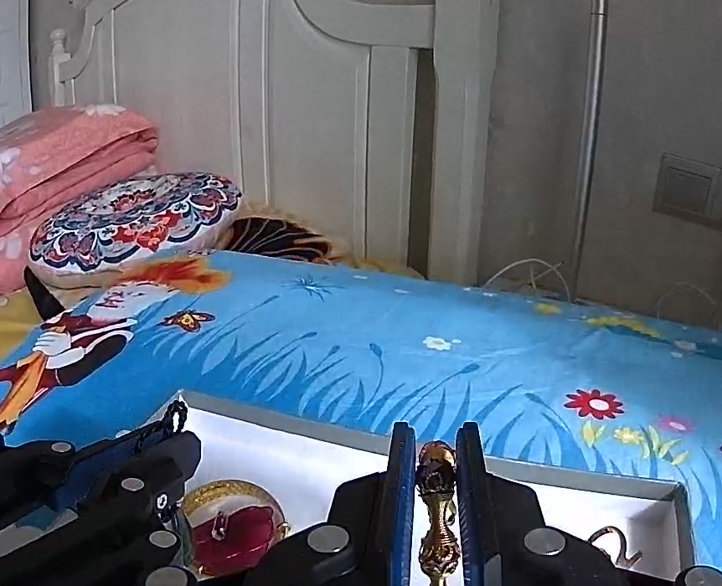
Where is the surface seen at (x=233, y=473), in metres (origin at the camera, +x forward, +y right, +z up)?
(0.272, -0.074, -0.099)

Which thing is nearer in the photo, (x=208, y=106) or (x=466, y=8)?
(x=466, y=8)

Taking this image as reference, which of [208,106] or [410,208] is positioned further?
[208,106]

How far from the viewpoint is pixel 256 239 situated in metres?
0.852

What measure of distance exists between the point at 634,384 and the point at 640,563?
0.168 metres

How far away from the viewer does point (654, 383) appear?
340mm

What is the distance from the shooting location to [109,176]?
109.4 centimetres

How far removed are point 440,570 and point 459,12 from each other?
2.387 feet

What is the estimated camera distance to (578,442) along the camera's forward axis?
0.967 ft

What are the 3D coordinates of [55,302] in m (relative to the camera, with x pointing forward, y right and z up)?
(0.697, -0.473, -0.010)

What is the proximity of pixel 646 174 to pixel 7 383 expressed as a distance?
0.805 metres

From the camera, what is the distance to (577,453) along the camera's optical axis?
0.285 meters

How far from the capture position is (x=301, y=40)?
857 millimetres

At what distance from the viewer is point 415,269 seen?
2.998 ft

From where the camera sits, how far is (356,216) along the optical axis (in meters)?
0.933

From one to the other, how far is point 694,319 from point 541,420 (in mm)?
530

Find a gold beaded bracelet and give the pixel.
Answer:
[437,540]

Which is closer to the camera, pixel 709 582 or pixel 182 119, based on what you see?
pixel 709 582
